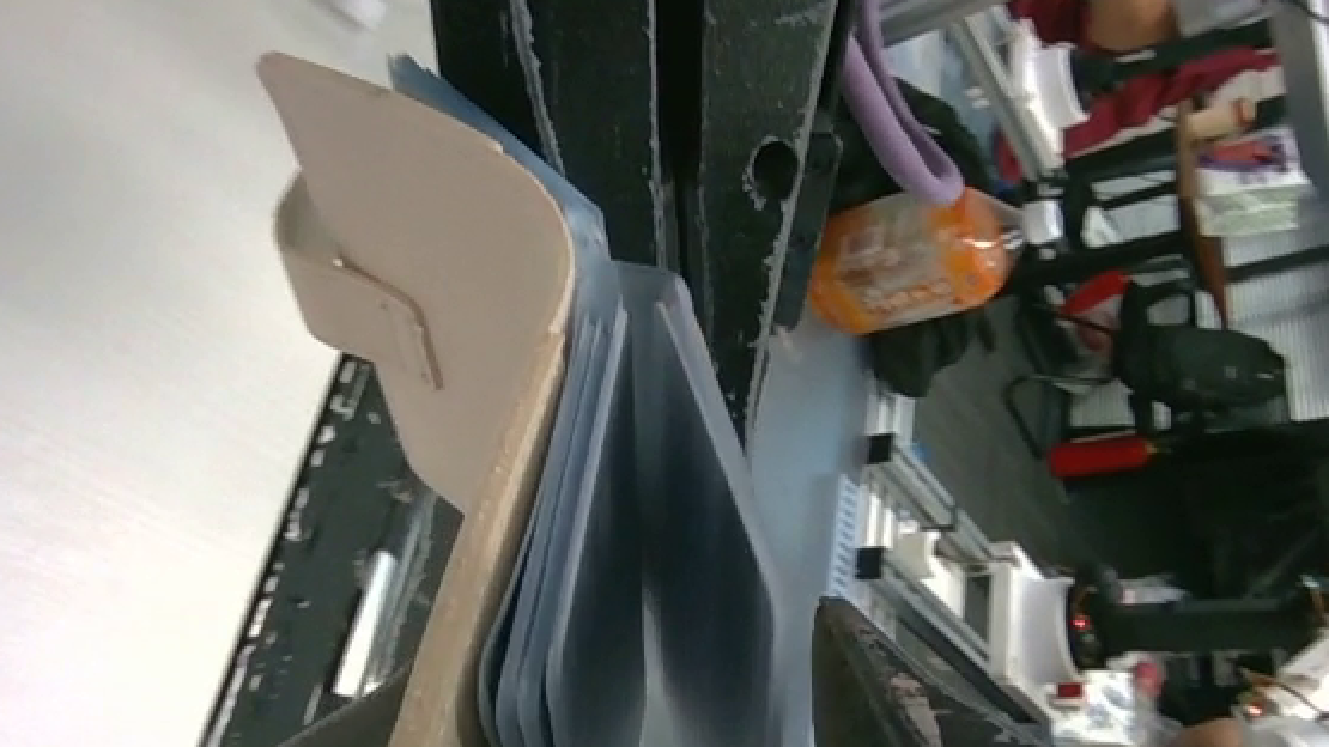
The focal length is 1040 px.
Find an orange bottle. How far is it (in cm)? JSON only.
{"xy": [915, 259], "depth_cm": 81.1}
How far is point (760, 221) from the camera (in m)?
0.163
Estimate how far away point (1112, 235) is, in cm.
441.2
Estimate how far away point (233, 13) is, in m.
0.465
